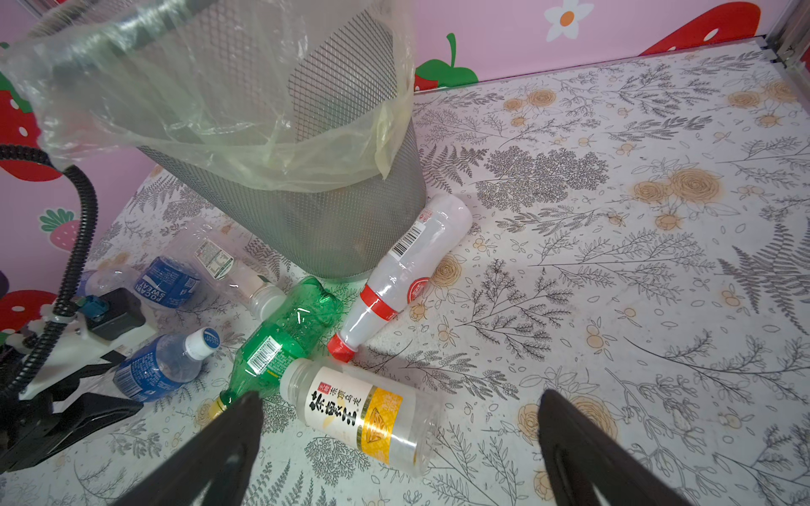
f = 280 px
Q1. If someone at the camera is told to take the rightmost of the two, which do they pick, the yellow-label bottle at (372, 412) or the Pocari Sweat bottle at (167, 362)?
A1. The yellow-label bottle.

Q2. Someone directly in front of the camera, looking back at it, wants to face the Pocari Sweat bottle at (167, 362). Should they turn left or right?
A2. Right.

